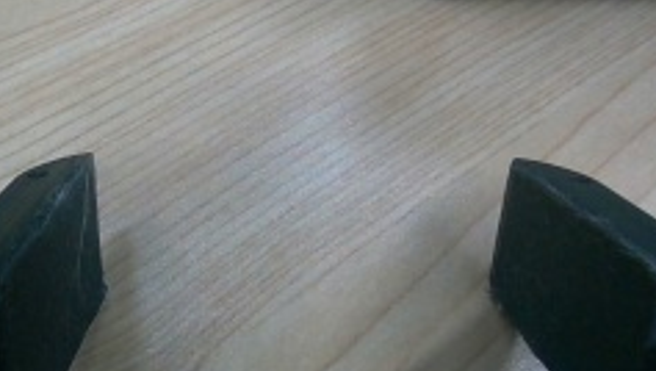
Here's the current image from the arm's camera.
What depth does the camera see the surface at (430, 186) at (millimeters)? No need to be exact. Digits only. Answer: 116
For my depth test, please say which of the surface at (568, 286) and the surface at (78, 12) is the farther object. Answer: surface at (78, 12)
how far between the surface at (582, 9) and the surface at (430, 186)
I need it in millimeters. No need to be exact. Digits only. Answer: 60
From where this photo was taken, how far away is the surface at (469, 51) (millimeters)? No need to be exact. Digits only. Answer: 133
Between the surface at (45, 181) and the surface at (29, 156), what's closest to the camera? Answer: surface at (45, 181)
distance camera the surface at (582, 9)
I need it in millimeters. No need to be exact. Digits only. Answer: 142
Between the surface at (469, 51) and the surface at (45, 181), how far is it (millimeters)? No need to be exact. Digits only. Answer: 92
